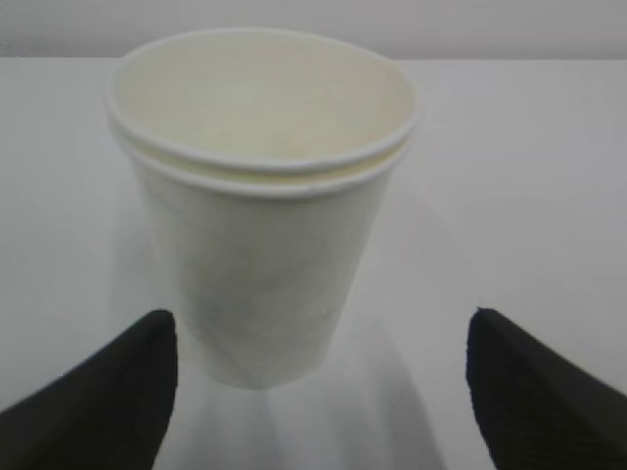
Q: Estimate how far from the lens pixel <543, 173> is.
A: The depth is 27.2 centimeters.
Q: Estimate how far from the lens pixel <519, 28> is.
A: The depth is 40.4 centimeters.
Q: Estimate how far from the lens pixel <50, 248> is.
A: The depth is 18.6 centimeters.
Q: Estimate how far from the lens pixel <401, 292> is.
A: The depth is 18.9 centimeters.
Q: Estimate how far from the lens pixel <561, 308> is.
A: The depth is 19.2 centimeters.
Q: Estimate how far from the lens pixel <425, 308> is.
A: The depth is 18.3 centimeters.
